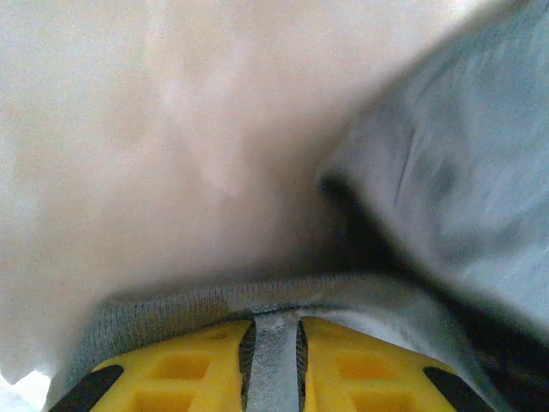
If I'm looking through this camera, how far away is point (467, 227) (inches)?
5.1 in

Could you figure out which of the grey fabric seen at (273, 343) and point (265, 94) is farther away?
the grey fabric seen at (273, 343)

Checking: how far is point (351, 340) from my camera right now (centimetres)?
7.5 cm

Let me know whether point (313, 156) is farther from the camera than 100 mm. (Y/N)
N

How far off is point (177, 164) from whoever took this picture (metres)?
0.067 m

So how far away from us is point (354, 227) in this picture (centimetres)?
9.4 cm

